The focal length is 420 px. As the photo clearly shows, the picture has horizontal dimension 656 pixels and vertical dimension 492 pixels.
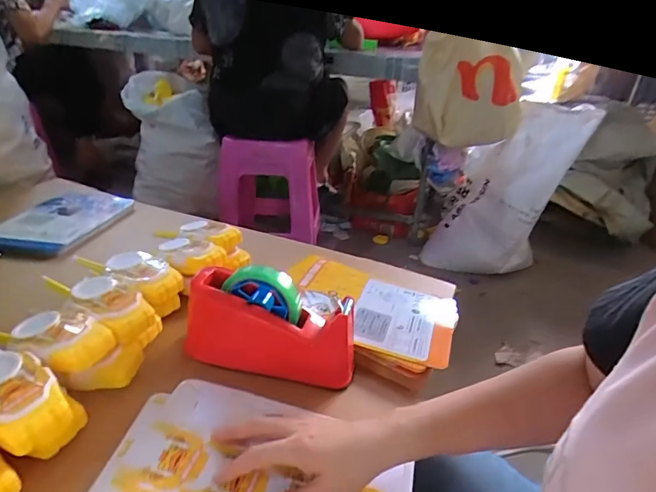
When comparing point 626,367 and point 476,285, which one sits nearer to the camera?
point 626,367

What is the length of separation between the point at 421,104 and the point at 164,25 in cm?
140.8

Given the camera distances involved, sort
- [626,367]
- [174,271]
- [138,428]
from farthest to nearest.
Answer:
[174,271] > [138,428] > [626,367]

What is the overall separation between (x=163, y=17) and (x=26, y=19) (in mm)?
544

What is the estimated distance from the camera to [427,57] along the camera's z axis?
48.48 inches

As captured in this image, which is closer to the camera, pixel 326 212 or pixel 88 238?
pixel 88 238

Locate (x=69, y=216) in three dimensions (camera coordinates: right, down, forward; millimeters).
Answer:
(-512, -59, 836)

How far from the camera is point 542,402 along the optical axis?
37.2cm

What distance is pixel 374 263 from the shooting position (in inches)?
29.54

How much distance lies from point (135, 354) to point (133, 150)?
213.7cm

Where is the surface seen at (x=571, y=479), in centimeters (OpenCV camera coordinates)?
(12.3, 11.7, 21.3)

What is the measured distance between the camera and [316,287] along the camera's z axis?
0.628m

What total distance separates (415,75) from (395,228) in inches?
23.70

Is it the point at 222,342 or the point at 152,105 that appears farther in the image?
the point at 152,105

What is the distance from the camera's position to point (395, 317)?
58.2cm

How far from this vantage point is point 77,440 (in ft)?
1.319

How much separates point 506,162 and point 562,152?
0.247 m

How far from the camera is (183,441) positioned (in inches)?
16.13

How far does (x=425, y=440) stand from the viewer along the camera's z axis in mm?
374

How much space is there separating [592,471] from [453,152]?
4.485 feet

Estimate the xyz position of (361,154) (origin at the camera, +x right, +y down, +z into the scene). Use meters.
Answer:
(0.152, -0.413, 1.903)

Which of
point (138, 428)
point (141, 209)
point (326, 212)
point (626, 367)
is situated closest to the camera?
point (626, 367)

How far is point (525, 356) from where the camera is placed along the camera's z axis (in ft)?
3.842
